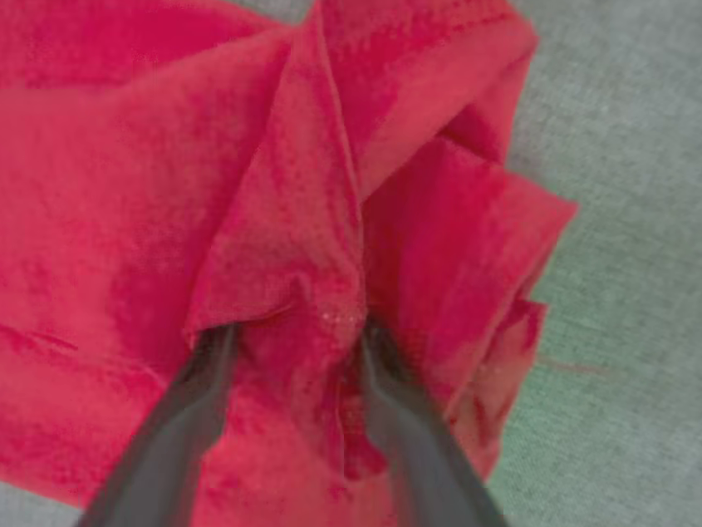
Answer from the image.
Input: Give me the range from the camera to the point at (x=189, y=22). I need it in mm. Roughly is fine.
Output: 85
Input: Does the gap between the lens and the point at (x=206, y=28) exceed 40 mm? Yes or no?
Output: Yes.
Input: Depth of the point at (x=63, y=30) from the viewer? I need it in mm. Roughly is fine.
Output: 86
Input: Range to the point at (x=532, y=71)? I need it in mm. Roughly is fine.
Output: 93
